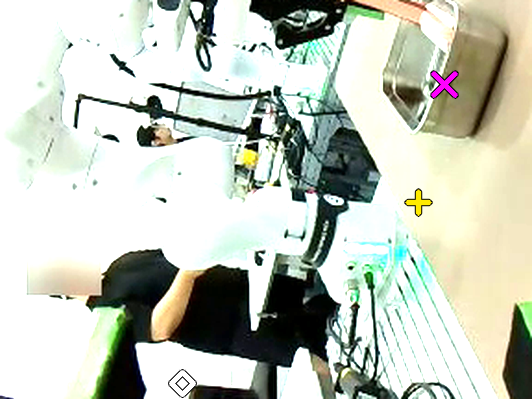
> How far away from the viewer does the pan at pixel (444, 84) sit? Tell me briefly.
Its depth is about 0.56 m.
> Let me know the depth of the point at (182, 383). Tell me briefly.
About 3.69 m from the camera.
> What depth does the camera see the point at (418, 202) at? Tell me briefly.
That's 0.71 m.
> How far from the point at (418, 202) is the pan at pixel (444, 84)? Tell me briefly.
roughly 0.18 m
